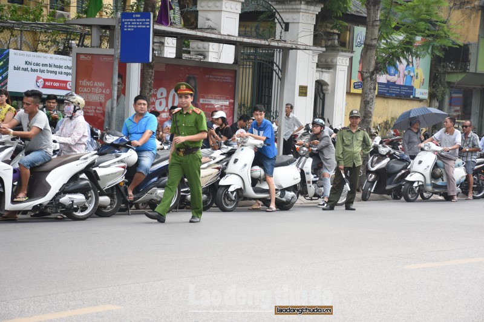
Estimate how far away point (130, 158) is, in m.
11.641
